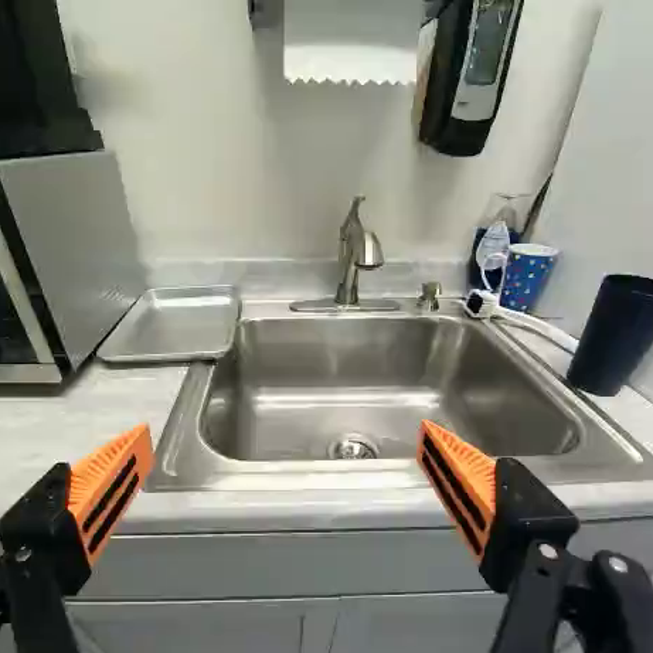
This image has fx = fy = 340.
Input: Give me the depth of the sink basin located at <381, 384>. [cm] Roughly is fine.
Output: 81 cm
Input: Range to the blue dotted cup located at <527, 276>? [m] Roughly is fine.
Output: 0.69 m
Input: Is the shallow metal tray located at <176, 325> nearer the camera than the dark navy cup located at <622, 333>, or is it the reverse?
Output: the dark navy cup
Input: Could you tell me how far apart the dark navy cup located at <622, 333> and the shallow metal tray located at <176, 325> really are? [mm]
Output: 737 mm
